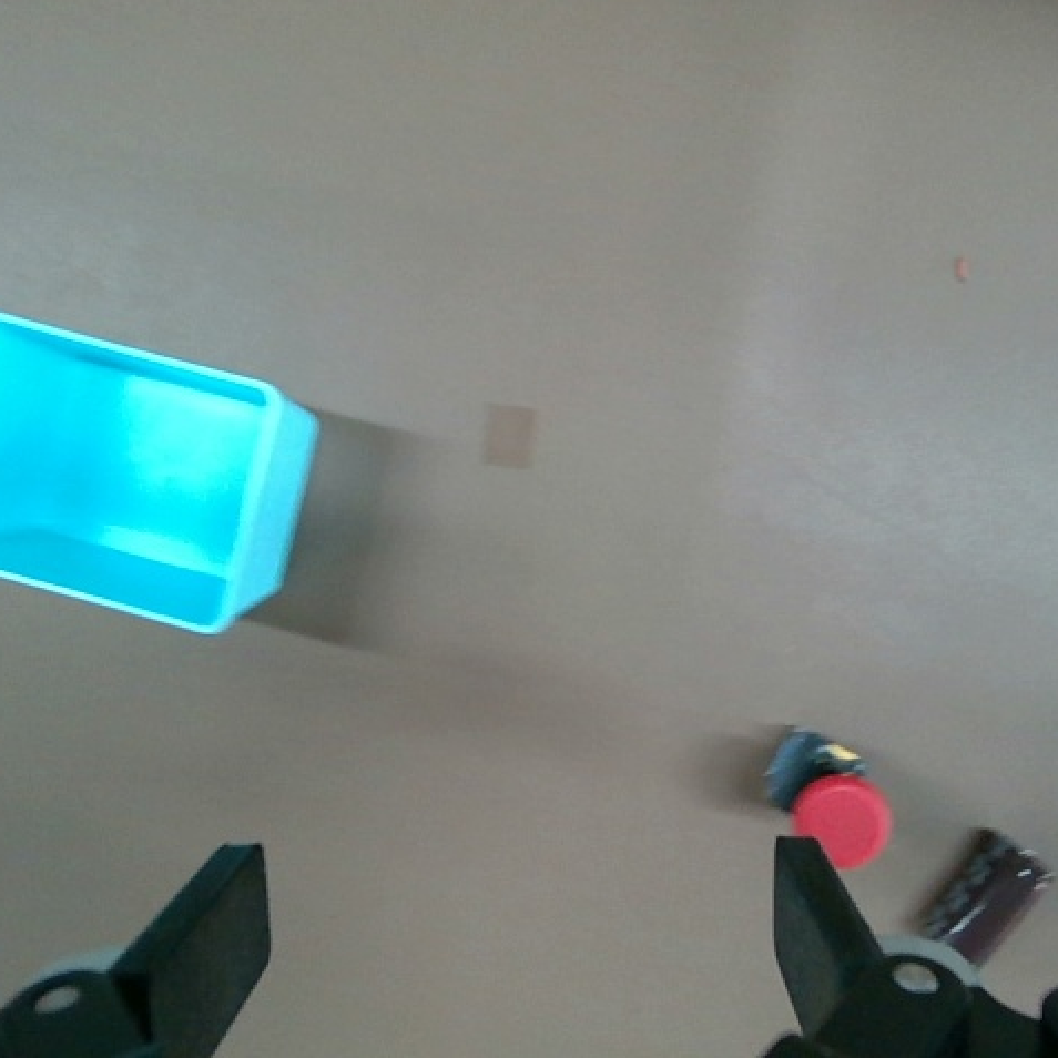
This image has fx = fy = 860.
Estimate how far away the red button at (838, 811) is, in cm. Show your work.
Actual span ≈ 3.9 cm
Edges: (808, 785), (881, 849)
Apparent span = √((881 − 808)² + (849 − 785)²) = 97 px
Depth = focal length × actual span / apparent span = 860 × 3.9 / 97 = 34.6 cm
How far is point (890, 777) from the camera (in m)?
0.421
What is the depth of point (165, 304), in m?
0.422
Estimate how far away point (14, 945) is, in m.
0.444
